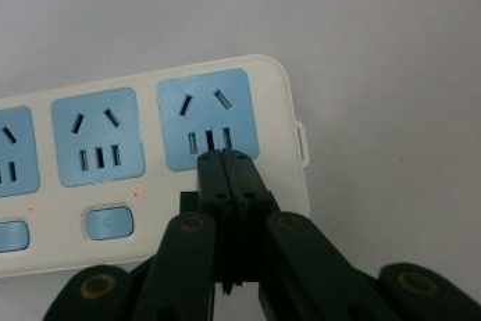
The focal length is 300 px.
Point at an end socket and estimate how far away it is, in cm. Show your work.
Position in the image: (206, 120)
Edge pixels: (162, 127), (252, 112)
Apparent size = √((252 − 162)² + (127 − 112)²) = 91 px
Real size ≈ 3.4 cm
Depth = focal length × real size / apparent size = 300 × 3.4 / 91 = 11.2 cm
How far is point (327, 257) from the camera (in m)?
0.060
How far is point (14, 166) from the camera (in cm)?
11.9
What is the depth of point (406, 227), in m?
0.136
